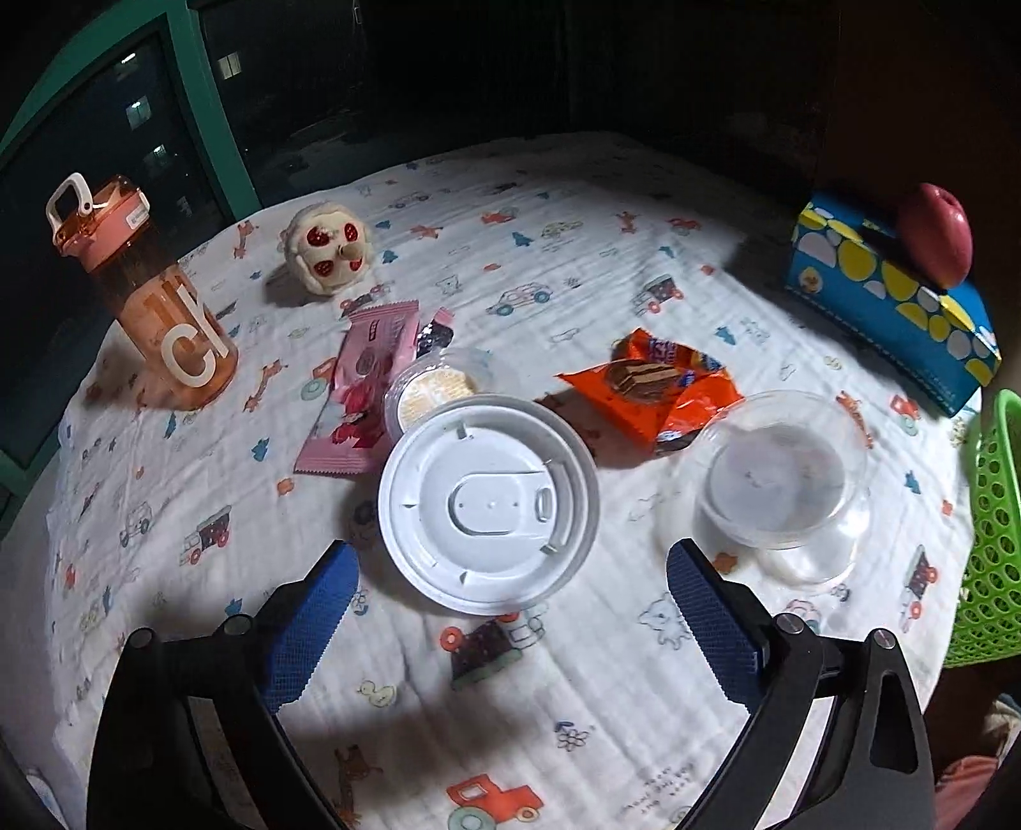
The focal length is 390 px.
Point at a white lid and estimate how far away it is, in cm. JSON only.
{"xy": [487, 502], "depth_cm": 17.5}
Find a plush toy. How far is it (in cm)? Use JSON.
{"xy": [325, 249], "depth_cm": 27.7}
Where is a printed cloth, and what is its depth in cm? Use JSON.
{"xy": [574, 702], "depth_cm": 14.0}
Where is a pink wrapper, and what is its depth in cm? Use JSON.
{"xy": [360, 396], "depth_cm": 23.7}
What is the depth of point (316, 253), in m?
0.276
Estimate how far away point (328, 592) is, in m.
0.090
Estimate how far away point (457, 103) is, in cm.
43.7
